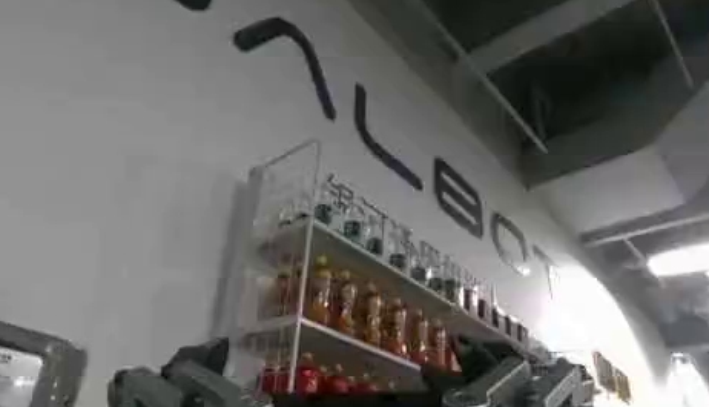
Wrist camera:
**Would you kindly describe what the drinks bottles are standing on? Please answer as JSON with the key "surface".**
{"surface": "white shelves"}

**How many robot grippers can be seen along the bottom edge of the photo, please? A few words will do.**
Two grippers

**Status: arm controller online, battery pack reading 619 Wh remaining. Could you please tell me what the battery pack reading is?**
619 Wh remaining

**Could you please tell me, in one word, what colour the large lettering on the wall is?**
Black

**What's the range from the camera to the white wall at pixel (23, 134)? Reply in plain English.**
Depth: 87.1 cm.

